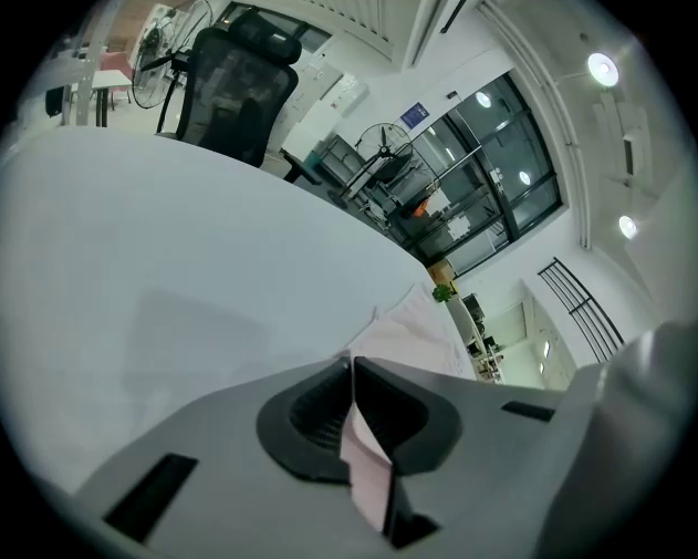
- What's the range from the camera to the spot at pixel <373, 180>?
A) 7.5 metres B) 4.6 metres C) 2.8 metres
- C
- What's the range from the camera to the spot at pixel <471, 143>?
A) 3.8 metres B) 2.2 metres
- B
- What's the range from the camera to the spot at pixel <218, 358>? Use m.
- 0.1 metres
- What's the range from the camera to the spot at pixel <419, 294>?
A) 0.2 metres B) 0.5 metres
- B
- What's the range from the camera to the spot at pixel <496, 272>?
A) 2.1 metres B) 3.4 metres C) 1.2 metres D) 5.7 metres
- B
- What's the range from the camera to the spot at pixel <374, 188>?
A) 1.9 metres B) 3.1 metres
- B
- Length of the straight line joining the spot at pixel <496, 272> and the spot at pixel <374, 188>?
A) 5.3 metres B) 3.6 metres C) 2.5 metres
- B
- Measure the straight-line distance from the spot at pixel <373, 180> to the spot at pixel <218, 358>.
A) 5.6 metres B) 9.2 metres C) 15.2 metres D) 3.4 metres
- D
